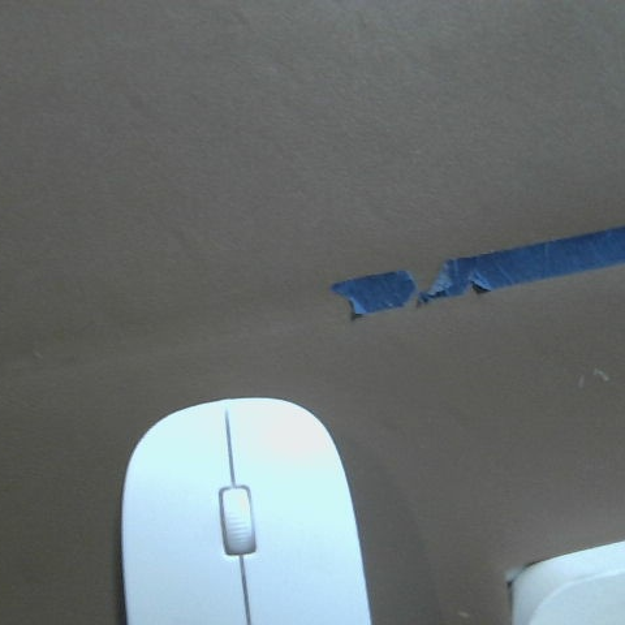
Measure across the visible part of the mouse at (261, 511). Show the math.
Physical size ~ 5.5 cm
Edge pixels: (123, 511), (353, 511)
Size in pixels = 353 - 123 = 230 px
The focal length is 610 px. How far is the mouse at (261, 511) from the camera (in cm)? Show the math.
Depth = focal length * physical size / size in pixels = 610 * 5.5 / 230 = 14.6 cm
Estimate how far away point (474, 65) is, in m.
0.163
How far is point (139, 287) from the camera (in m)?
0.163
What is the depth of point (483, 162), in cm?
16.3
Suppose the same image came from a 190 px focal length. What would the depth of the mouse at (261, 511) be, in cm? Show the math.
Depth = focal length * physical size / size in pixels = 190 * 5.5 / 230 = 4.5 cm
